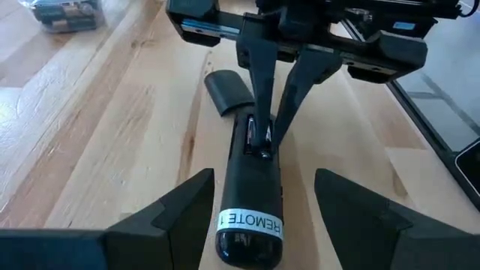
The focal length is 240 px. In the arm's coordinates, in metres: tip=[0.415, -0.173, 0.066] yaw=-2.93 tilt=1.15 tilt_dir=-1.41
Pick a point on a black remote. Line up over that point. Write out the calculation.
Black remote: pixel (251, 190)
Where the gripper would land: (251, 219)
Offset right in the picture ≈ 0.000 m
Offset up in the picture ≈ 0.019 m
Picture right, in the arm's axes = (cos(yaw), sin(yaw)) = (cos(-2.93), sin(-2.93)) = (-0.978, -0.210)
Picture up, in the arm's axes = (-sin(yaw), cos(yaw)) = (0.210, -0.978)
Move = offset right × picture right + offset up × picture up = 0.000 × (-0.978, -0.210) + 0.019 × (0.210, -0.978) = (0.004, -0.019) m
Goal = tip + move = (0.415, -0.173) + (0.004, -0.019) = (0.419, -0.192) m
Distance to move = √(0.004² + (-0.019)²) = 0.019 m
Already lined up (within 0.02 m)? 0.019 < 0.02, so yes
